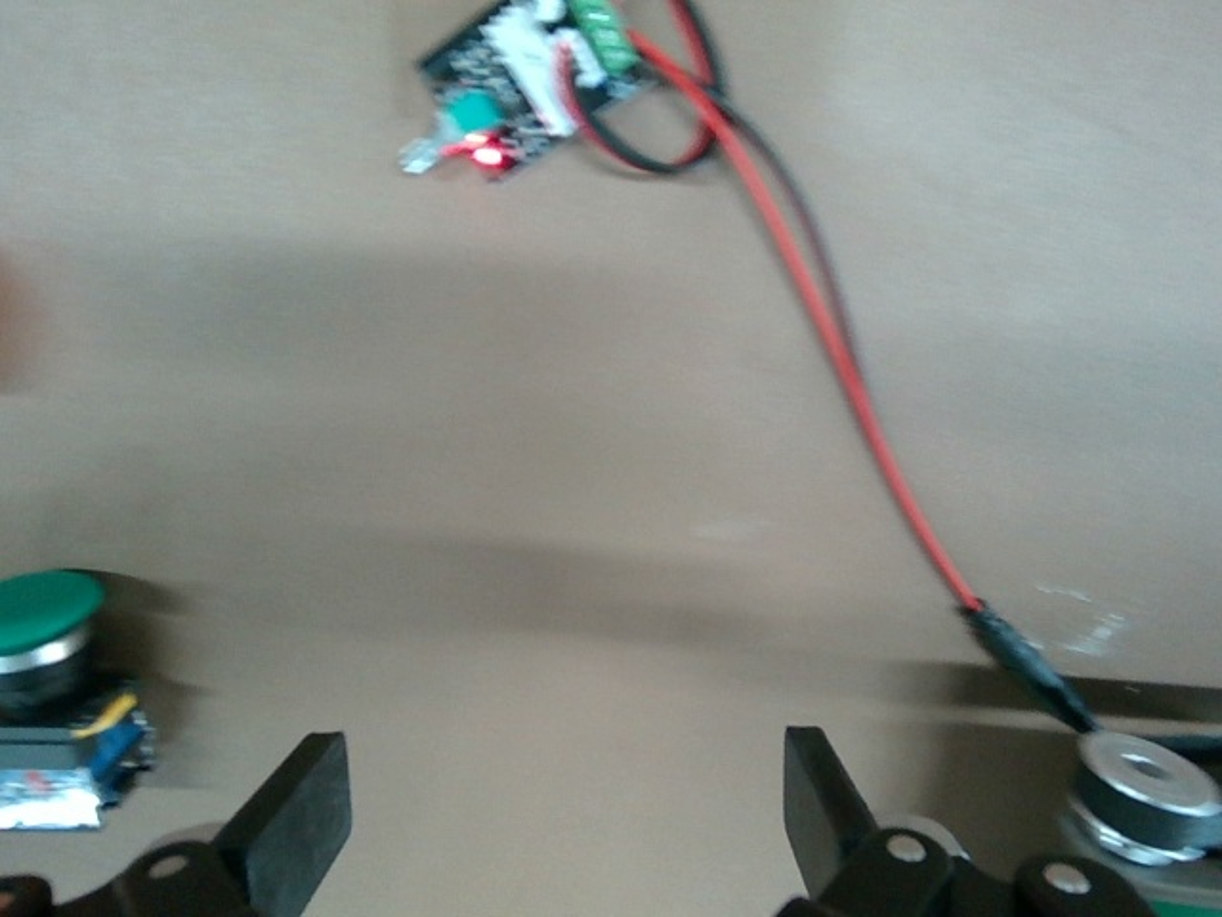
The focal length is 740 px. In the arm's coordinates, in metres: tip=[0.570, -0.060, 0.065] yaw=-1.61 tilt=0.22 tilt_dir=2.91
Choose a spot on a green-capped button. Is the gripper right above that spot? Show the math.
Green-capped button: pixel (56, 694)
Where the gripper would land: (593, 594)
Offset right in the image ≈ -0.164 m
Offset up in the image ≈ -0.021 m
Image right, in the arm's axes = (cos(yaw), sin(yaw)) = (cos(-1.61), sin(-1.61)) = (-0.039, -0.999)
Image up, in the arm's axes = (-sin(yaw), cos(yaw)) = (0.999, -0.039)
Move = offset right × image right + offset up × image up = -0.164 × (-0.039, -0.999) + (-0.021) × (0.999, -0.039) = (-0.015, 0.165) m
Target = tip + move = (0.570, -0.060) + (-0.015, 0.165) = (0.555, 0.105) m
Length of the move = √((-0.015)² + 0.165²) = 0.166 m
Lined up (within 0.02 m)? 0.166 ≥ 0.02, so no
